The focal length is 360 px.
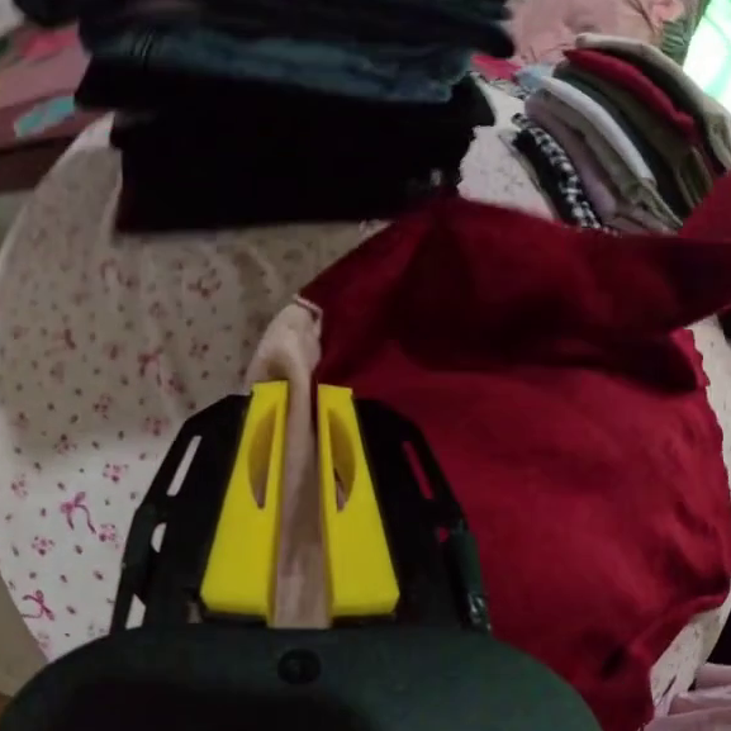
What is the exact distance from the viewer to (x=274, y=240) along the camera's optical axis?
0.296 metres

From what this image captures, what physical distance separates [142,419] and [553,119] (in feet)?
2.197

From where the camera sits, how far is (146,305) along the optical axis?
0.238 m

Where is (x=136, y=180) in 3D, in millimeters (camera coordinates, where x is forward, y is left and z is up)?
(221, 173, 151)

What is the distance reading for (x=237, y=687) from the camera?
37mm

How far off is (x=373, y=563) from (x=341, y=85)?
0.284m

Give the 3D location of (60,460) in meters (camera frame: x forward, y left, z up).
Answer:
(0.174, 0.202, -0.062)

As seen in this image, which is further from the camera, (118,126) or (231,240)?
(231,240)

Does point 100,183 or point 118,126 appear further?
point 100,183

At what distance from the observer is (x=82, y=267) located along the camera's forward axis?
236 mm

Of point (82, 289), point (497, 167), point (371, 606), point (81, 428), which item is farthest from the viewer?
point (497, 167)

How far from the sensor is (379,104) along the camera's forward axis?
23.5 cm

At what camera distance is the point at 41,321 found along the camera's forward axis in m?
0.208

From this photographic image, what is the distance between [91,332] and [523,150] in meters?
0.621

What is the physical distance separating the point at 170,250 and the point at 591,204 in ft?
1.712

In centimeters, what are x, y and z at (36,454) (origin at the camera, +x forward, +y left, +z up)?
(17.0, 22.4, -5.9)

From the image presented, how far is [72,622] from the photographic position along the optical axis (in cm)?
13.4

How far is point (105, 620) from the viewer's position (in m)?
0.143

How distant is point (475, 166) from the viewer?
44.9 cm

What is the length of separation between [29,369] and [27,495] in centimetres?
9.8

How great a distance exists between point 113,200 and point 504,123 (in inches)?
25.37

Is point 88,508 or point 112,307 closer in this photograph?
point 88,508

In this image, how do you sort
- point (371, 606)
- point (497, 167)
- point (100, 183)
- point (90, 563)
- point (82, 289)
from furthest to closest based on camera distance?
point (497, 167) > point (100, 183) > point (82, 289) > point (90, 563) > point (371, 606)
